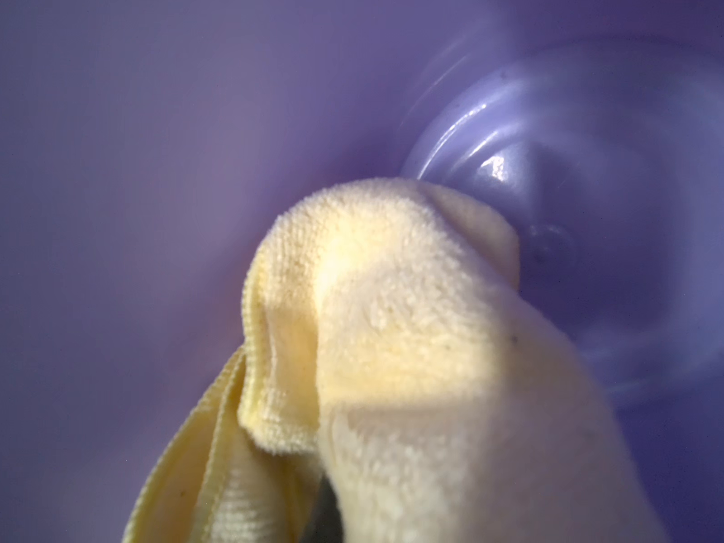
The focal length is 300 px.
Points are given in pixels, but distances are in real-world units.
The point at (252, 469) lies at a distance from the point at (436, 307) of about 2 inches.
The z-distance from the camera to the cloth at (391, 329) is 3 inches.
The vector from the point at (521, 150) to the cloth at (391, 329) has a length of 4 inches.
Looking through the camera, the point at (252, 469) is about 3 inches away.
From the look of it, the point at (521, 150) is 5 inches from the camera.
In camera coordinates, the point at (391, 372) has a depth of 3 inches.
